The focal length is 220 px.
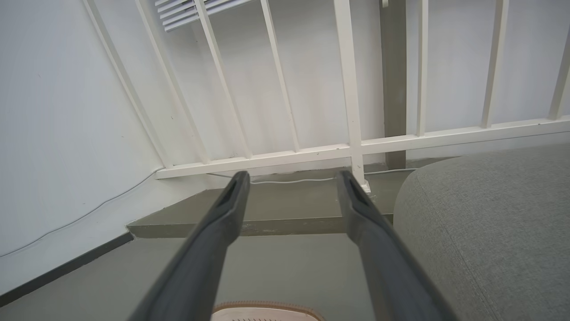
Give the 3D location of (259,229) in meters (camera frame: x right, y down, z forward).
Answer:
(-0.089, 0.248, 0.781)

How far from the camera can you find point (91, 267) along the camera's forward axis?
2.781 ft

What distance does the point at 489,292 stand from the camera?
20.8cm

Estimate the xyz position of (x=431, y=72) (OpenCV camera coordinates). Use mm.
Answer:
(524, -316, 762)

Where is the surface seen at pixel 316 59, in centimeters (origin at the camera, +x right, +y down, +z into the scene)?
(12.5, -39.6, 84.5)

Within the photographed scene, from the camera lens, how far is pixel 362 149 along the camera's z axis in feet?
2.339

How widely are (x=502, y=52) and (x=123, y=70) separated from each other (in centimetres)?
114.9

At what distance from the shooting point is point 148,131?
0.832 metres

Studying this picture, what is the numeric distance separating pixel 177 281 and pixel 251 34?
37.22 inches

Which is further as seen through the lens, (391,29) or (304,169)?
(304,169)

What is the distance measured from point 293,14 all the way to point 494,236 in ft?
2.801

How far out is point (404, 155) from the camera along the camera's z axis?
34.18 inches

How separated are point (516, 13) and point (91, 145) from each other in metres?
1.506

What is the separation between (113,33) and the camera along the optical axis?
0.728m

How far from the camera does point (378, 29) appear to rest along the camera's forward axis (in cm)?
77.3

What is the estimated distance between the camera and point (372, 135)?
3.121ft

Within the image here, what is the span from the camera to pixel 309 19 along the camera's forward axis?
2.590 feet

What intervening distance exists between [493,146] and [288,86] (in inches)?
32.25

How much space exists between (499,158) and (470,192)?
0.105 metres

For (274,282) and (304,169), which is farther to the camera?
(304,169)
